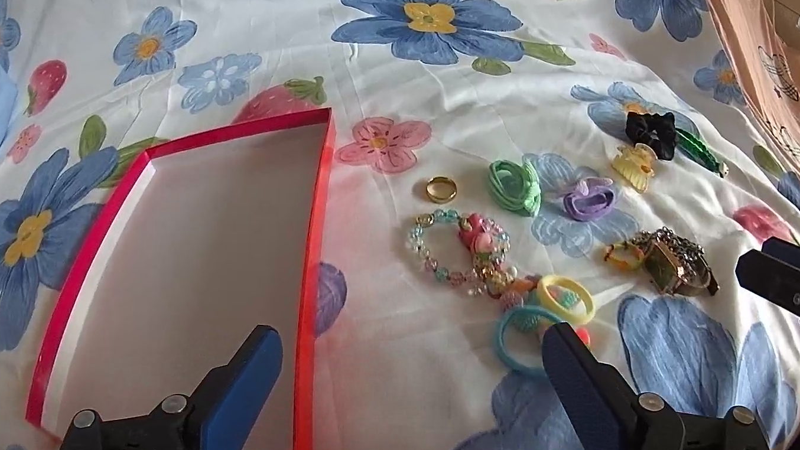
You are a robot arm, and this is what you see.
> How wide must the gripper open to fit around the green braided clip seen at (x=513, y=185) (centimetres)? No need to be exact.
I'd put it at 4 cm.
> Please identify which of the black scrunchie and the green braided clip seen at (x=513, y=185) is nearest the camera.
I'd say the green braided clip.
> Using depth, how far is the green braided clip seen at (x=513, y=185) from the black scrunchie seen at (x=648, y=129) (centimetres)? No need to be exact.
Around 20 cm, point to point.
